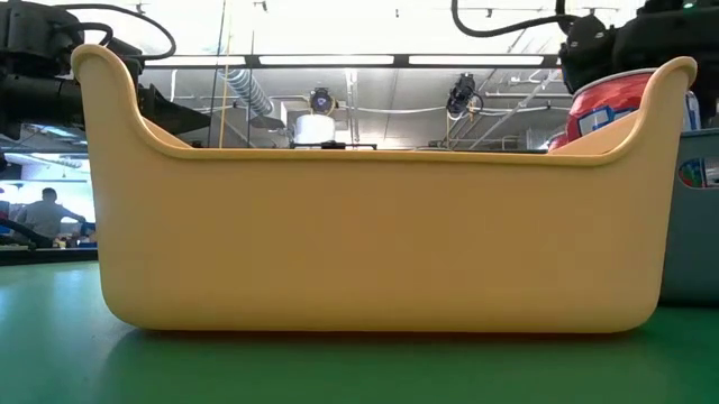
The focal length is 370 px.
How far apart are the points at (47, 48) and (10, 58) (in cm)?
3.9
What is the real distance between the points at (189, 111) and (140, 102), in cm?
5.7
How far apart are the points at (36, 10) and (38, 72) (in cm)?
6.8
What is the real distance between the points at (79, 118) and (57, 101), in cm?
2.5
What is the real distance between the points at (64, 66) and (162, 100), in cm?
11.8
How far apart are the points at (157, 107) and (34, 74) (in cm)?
12.4
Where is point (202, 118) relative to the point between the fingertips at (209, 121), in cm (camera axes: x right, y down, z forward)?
-0.5, -0.2, -1.0
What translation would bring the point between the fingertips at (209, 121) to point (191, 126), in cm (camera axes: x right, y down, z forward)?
-1.5, 1.0, -2.0
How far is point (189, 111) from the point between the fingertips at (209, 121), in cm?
2.8
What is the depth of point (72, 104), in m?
0.412
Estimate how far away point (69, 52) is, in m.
0.431
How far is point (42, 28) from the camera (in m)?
0.407
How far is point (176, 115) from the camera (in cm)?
46.5
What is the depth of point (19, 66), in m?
0.414
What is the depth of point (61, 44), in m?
0.421
